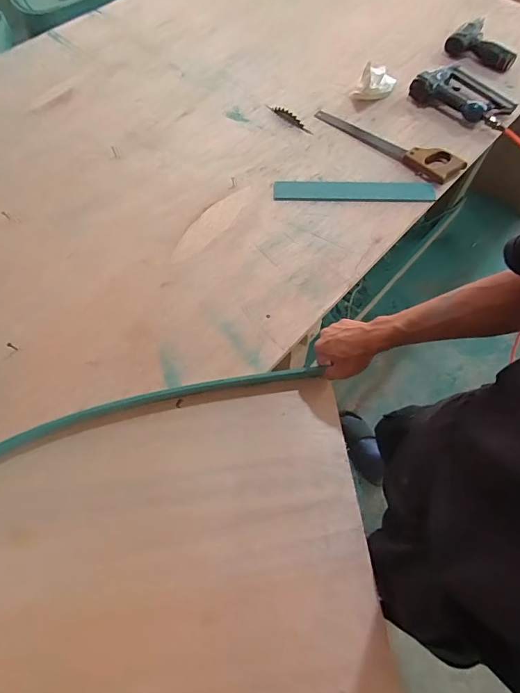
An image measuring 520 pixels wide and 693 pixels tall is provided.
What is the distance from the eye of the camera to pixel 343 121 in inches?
38.11

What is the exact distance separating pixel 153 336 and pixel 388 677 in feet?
2.014

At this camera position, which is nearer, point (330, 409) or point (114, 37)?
point (330, 409)

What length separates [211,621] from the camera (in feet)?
1.939

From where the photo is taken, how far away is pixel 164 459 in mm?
653

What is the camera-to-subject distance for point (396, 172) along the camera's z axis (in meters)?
0.898

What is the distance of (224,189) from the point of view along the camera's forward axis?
91.8 cm

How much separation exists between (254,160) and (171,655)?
926 millimetres

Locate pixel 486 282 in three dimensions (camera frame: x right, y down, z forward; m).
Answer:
(0.282, -0.081, 0.497)

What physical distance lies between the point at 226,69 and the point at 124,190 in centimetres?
48.7

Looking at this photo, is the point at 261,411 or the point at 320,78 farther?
the point at 320,78

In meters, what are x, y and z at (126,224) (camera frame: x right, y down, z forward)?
(-0.284, -0.263, 0.860)

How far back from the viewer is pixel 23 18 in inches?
70.66

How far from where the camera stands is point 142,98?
1036 millimetres

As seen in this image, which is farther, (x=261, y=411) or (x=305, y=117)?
(x=305, y=117)

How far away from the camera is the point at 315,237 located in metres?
0.843

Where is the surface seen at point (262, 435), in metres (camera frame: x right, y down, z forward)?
(0.004, 0.140, 0.676)

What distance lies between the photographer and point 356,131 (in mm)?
953

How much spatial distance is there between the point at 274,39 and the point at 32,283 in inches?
37.66

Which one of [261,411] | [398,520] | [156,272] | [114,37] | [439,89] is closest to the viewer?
[398,520]

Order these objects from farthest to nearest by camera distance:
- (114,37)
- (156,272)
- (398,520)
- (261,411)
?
(114,37)
(156,272)
(261,411)
(398,520)

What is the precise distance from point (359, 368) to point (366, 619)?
342mm

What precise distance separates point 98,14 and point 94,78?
314mm
